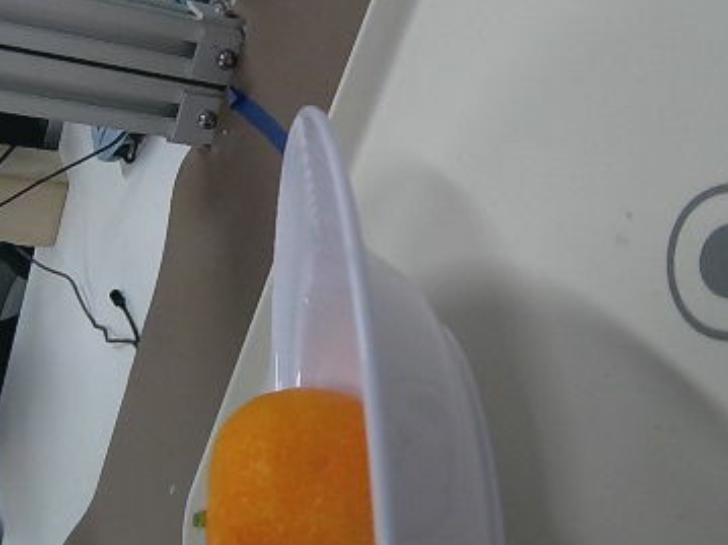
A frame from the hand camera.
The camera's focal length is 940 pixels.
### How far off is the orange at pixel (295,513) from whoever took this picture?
Depth: 20.1 cm.

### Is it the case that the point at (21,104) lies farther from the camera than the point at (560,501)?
yep

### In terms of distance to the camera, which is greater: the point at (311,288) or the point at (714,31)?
The more distant is the point at (311,288).

